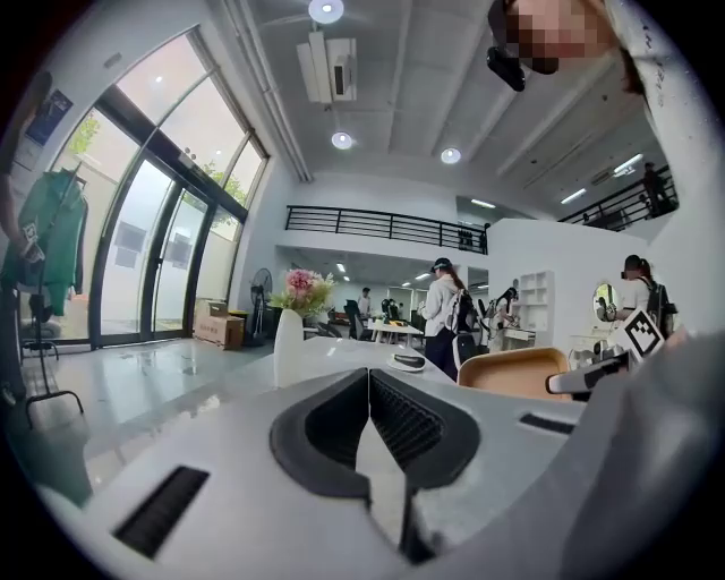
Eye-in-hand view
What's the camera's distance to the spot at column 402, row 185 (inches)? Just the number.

177.5

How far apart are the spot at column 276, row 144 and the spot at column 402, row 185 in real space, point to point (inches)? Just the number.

137.9

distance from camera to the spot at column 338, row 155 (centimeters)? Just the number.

447.9

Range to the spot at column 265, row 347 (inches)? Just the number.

105.0

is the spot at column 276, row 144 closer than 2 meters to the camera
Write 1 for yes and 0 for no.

0

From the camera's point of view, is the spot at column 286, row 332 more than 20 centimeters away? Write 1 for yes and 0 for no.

1

